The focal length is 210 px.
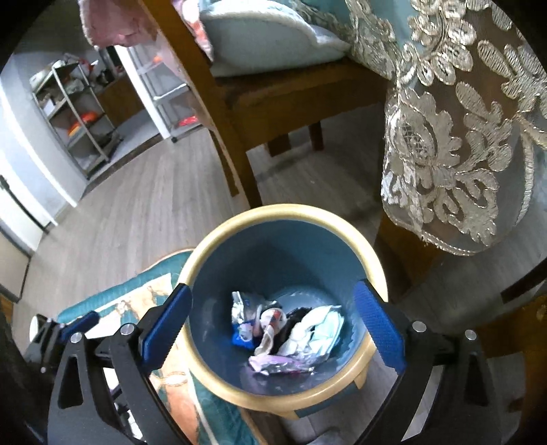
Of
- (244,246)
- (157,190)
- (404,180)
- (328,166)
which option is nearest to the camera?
(404,180)

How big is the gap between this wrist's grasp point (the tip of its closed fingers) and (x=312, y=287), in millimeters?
348

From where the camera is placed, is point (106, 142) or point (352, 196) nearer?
point (352, 196)

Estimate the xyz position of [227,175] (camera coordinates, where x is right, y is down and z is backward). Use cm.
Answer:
(-15.3, -16.6, -67.0)

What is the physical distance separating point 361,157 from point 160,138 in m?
1.43

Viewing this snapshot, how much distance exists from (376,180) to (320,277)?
1.403 feet

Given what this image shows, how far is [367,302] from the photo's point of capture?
0.09m

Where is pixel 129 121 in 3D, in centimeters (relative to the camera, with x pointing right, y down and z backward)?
(-222.9, -160.4, -236.7)

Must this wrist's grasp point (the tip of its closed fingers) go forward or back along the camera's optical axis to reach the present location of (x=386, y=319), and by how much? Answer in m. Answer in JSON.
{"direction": "back", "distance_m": 0.056}

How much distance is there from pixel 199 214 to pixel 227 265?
1.539 feet

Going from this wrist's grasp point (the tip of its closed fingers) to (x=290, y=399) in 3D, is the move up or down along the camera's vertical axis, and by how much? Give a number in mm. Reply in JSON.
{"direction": "down", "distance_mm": 132}

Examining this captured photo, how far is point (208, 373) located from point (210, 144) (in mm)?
1081

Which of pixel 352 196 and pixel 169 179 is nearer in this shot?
pixel 352 196

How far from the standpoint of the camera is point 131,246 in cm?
72.9

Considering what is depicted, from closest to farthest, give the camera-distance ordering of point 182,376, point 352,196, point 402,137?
point 402,137
point 182,376
point 352,196

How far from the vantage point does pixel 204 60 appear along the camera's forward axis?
170 mm

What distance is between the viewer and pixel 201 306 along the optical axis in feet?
0.91

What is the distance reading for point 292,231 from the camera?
1.022 feet

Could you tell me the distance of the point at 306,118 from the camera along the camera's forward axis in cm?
28.4

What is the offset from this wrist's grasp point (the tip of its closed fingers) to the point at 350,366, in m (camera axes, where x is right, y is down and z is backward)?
(0.073, 0.099, -0.032)

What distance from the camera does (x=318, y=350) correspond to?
0.32 metres

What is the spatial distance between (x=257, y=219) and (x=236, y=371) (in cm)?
22.4

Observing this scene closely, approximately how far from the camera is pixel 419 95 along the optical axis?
9.0 centimetres

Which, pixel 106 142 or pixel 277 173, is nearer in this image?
pixel 277 173

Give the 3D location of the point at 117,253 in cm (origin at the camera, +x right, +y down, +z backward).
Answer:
(-68.9, 11.7, -73.1)

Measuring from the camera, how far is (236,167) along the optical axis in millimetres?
301

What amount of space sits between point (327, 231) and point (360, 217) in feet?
1.14
